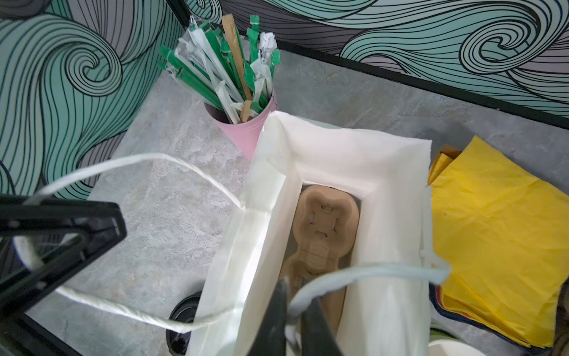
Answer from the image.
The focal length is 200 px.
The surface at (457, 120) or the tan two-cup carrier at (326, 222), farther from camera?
the surface at (457, 120)
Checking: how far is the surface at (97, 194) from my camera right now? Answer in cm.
around 44.7 centimeters
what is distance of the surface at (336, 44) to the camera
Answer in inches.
around 18.1 inches
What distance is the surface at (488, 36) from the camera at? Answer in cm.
around 32.8 centimeters
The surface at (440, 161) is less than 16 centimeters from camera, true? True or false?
false
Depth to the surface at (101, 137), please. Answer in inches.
around 19.1 inches
